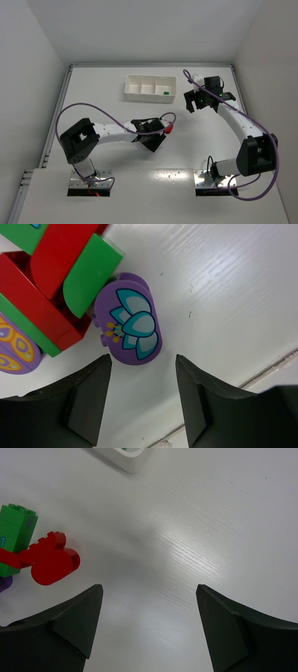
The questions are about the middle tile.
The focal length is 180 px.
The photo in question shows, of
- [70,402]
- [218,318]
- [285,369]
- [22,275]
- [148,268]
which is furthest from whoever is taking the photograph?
[285,369]

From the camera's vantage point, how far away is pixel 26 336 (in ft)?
0.390

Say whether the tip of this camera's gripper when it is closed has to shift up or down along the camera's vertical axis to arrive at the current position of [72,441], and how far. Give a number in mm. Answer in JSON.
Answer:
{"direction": "down", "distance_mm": 26}

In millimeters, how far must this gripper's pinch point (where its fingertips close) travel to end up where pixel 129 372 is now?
36

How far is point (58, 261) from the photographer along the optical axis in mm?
100

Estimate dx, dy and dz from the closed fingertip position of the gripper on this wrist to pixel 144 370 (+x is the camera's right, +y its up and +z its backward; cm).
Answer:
(0.1, -1.5, -2.9)

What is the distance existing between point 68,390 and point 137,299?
6.5cm

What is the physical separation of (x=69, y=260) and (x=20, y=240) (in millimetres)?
25

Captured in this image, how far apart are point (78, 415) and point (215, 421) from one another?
59mm

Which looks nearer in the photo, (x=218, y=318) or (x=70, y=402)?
(x=70, y=402)

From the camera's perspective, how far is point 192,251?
0.436 ft

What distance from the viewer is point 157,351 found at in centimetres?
13.5

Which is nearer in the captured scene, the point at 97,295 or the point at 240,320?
the point at 97,295

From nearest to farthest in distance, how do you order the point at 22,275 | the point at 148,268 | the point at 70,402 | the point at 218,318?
1. the point at 70,402
2. the point at 22,275
3. the point at 148,268
4. the point at 218,318

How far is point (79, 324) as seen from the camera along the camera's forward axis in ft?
0.413

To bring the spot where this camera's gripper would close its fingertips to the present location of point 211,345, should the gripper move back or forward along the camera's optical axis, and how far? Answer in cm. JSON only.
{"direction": "forward", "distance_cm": 2.2}

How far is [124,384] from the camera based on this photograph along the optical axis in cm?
18.4

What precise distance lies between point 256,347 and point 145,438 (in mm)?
167

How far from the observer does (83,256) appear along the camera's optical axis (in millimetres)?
100

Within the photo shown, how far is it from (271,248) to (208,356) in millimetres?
102

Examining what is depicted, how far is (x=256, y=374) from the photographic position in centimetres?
19.3

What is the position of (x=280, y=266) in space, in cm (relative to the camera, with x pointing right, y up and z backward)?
(10.3, 5.5, -14.3)

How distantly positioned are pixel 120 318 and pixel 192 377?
0.190 feet

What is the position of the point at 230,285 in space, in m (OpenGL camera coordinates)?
(0.064, 0.041, -0.147)

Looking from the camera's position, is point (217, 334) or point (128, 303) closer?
point (128, 303)

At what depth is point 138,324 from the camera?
0.400ft

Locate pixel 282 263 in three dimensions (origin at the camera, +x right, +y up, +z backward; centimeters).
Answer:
(10.4, 5.7, -14.2)
